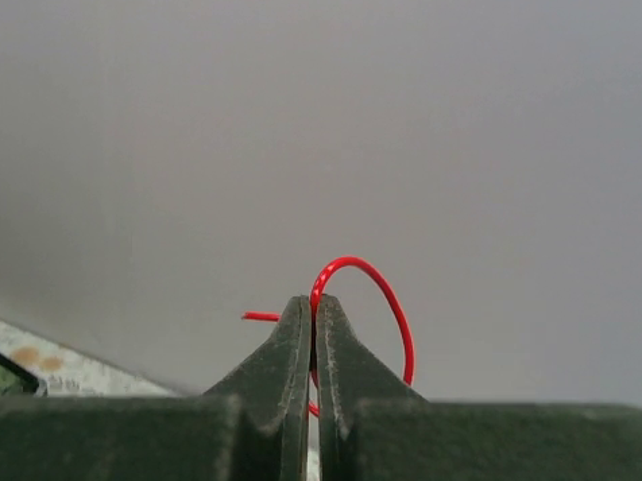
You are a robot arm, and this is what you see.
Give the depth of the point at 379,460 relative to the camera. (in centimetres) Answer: Approx. 3.2 cm.
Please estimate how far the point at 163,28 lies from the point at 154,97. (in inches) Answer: Approx. 2.6 in.
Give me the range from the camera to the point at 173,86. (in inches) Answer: Approx. 19.8 in.
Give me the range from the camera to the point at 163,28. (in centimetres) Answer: Approx. 47.9 cm.
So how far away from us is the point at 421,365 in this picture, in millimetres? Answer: Approx. 572 mm.
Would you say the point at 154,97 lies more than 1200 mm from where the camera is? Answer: No.
